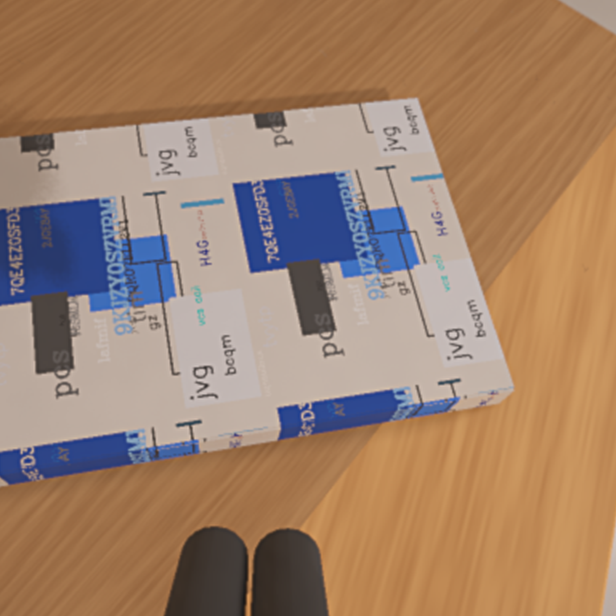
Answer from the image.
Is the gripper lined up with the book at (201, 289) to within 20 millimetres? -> nope
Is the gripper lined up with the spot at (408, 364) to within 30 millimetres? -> nope
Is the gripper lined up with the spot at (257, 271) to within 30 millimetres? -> nope
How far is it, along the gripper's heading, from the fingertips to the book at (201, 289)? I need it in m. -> 0.160 metres
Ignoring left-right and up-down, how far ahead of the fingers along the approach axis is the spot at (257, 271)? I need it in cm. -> 16.6 centimetres
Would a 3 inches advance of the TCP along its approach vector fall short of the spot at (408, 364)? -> yep
